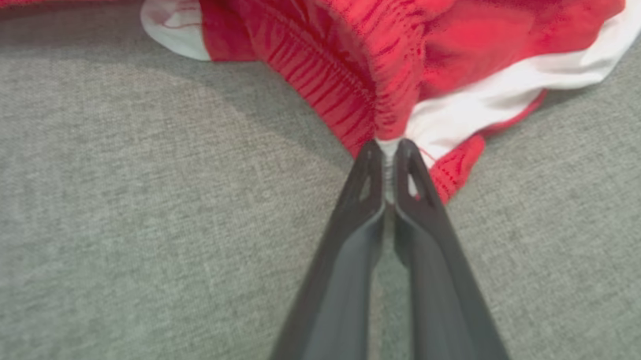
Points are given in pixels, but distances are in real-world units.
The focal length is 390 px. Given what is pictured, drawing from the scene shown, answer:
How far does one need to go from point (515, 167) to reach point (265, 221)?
0.266ft

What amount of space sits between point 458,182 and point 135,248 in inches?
3.49

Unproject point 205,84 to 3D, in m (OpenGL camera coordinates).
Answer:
(-0.036, 0.031, -0.127)

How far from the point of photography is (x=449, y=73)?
0.350ft

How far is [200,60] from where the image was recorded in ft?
0.429

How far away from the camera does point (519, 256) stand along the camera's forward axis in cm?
10.9

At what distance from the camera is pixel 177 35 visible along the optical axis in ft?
0.416

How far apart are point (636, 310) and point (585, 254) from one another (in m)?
0.022

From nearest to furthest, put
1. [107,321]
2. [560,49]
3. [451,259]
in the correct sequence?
[451,259] < [107,321] < [560,49]

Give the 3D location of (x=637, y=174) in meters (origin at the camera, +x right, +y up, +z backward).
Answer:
(0.114, 0.001, -0.123)

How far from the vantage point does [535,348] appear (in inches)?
3.98

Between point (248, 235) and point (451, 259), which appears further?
point (248, 235)

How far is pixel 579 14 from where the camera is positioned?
0.387 ft

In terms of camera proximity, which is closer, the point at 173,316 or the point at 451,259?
the point at 451,259

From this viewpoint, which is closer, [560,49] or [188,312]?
[188,312]

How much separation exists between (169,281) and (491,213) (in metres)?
0.090

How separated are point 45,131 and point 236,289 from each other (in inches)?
2.81

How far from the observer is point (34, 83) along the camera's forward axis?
4.85 inches

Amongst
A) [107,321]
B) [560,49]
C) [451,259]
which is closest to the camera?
[451,259]

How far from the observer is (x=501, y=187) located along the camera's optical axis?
11.7cm

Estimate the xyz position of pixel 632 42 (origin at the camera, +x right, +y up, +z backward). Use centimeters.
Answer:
(13.1, 5.7, -13.7)

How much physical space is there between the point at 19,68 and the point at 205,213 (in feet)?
0.253

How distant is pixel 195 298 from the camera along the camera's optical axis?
10.1 centimetres
